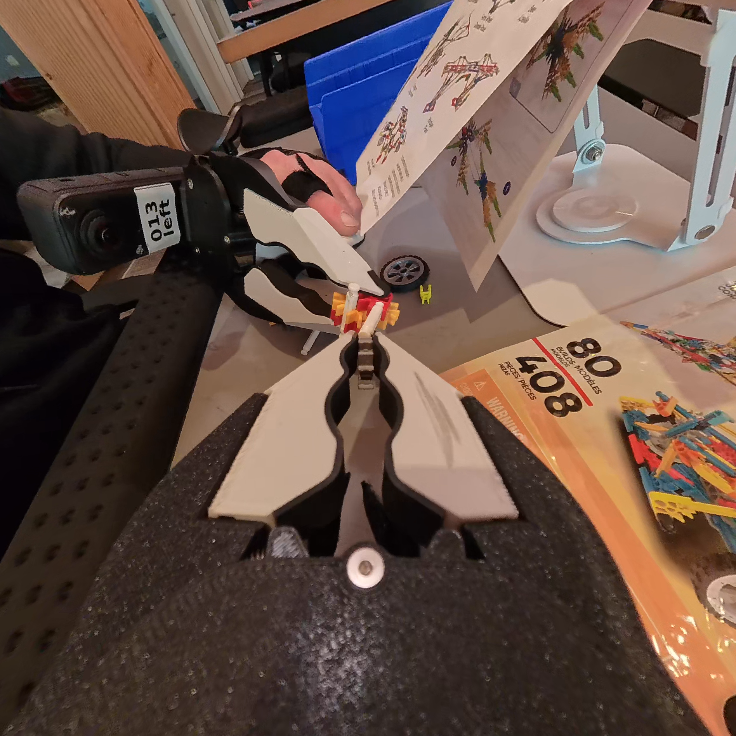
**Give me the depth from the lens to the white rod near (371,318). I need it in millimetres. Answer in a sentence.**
The distance between the lens and the white rod near (371,318) is 151 millimetres.

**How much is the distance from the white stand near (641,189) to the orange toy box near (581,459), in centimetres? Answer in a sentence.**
distance from the white stand near (641,189) to the orange toy box near (581,459) is roughly 26.8 centimetres

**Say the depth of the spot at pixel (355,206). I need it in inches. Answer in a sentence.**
Measured from the camera, the spot at pixel (355,206) is 8.8 inches away.

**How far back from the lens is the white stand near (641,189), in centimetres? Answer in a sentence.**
The distance between the lens and the white stand near (641,189) is 27.6 centimetres.

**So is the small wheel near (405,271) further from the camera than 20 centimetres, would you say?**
yep

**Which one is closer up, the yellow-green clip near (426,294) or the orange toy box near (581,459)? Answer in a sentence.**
Of the yellow-green clip near (426,294) and the orange toy box near (581,459), the lower depth value goes to the orange toy box.

